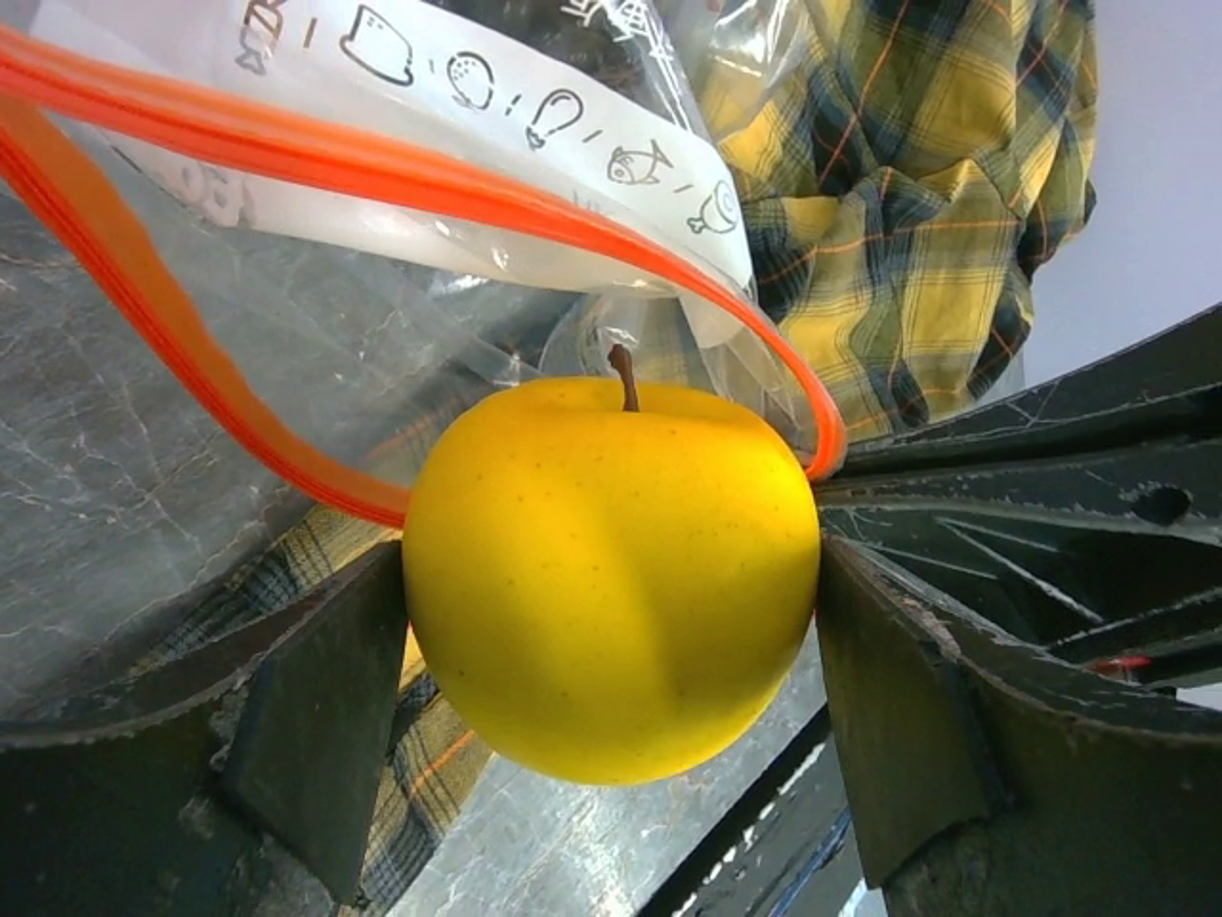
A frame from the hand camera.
Input: Not the length, the width: how wide is the yellow fruit near <613, 564> in inches? Just the number.
Output: 2.7
Input: what depth is the yellow fruit near <613, 564> at
Measure in inches. Just the number.
Output: 4.4
